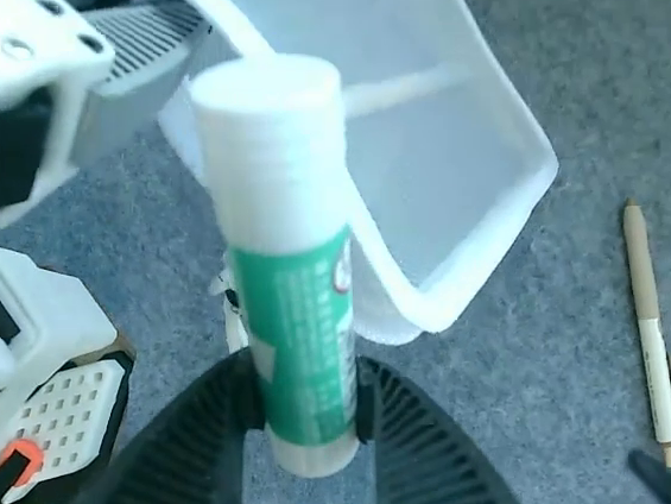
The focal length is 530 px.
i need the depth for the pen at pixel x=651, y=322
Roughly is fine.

The depth is 29 cm.

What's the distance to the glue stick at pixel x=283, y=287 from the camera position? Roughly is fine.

9 cm from the camera.

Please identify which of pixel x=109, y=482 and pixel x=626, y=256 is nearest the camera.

The nearer one is pixel x=109, y=482.

